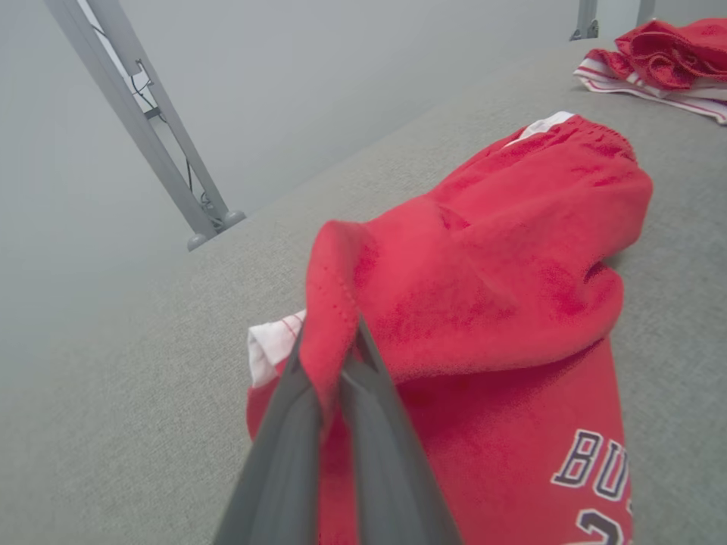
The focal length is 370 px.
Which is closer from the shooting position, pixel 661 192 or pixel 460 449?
pixel 460 449

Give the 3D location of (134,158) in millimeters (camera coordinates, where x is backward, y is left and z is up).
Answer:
(-517, 332, 165)

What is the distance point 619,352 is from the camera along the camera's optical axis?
187 millimetres

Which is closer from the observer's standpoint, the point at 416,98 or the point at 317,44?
the point at 317,44

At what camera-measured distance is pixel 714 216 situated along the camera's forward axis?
0.766 ft

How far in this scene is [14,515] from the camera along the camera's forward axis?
0.197 meters

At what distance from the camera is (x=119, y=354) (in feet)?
0.898

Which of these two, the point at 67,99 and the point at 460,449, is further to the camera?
the point at 67,99

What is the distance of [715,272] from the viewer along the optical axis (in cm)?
20.8

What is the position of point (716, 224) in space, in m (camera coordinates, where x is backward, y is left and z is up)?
(-0.229, -0.211, 0.029)

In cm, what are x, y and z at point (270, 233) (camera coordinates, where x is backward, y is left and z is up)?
(-34.1, 8.6, 3.5)

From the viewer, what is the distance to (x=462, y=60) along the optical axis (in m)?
0.789

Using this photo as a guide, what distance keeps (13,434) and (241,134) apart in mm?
500

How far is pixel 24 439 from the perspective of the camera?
0.237 meters

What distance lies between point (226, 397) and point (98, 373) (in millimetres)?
124

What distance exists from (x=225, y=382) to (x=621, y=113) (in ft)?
1.291

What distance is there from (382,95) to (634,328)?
654mm

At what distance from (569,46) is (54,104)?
26.94 inches

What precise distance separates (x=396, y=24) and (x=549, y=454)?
73.2cm

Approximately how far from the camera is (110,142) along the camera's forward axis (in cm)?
48.9

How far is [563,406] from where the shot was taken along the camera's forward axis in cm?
16.4

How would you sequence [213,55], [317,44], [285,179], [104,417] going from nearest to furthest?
[104,417]
[213,55]
[317,44]
[285,179]

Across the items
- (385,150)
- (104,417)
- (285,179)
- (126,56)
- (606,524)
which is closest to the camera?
(606,524)
